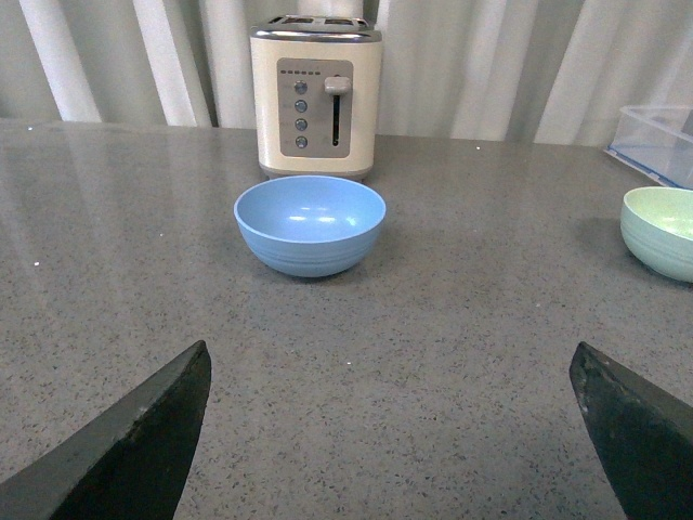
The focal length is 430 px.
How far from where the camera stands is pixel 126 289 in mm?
363

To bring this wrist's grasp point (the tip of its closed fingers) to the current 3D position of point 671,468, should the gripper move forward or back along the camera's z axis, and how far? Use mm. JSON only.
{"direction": "back", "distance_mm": 29}

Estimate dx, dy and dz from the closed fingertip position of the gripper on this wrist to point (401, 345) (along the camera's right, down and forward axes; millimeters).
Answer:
(32, 36, 218)

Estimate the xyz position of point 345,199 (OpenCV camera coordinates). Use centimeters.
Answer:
(0.0, -6.8, 44.3)

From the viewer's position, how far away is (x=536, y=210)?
53.5 centimetres

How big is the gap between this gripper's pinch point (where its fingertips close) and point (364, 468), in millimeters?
157

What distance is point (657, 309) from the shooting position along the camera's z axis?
0.371 meters

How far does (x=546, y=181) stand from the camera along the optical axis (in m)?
0.627

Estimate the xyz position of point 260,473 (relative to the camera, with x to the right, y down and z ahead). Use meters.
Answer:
(-0.045, 0.109, 0.227)

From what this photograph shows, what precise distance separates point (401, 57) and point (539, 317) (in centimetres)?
52.0

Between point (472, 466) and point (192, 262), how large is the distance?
0.967 feet

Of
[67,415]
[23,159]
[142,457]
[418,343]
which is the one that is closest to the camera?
[142,457]

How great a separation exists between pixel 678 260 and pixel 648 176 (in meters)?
0.340

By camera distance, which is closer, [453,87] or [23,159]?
[23,159]

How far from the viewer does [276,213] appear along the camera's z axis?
440 mm

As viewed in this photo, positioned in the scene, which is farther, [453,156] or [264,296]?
[453,156]

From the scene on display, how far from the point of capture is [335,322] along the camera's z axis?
1.111 ft

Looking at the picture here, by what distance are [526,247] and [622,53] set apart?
49.1 centimetres

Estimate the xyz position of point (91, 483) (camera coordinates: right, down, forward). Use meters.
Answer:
(-0.036, 0.031, 0.061)

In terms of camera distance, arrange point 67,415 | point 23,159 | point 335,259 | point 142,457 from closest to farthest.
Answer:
1. point 142,457
2. point 67,415
3. point 335,259
4. point 23,159

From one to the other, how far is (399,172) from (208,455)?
1.596 ft

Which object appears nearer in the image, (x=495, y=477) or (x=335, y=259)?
(x=495, y=477)

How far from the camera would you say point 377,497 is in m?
0.218

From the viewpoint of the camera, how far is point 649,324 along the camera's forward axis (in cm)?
35.3

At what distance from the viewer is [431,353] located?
0.313 metres

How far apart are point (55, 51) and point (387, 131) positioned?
562 millimetres

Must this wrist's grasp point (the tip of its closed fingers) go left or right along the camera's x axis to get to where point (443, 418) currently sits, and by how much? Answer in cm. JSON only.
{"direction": "right", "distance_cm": 5.0}
